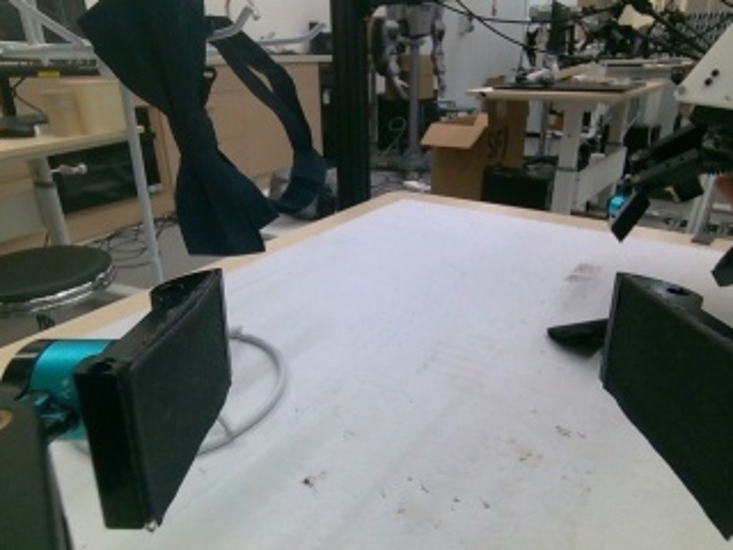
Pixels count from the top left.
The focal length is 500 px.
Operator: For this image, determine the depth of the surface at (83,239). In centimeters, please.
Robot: 246.2 centimeters
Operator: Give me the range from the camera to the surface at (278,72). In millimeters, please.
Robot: 243 millimeters
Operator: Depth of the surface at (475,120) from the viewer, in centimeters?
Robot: 238.4 centimeters
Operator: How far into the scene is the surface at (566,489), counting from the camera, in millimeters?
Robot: 245 millimeters
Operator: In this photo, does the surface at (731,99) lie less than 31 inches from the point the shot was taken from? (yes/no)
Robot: yes
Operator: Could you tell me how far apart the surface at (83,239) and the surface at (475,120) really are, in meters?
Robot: 2.013 meters
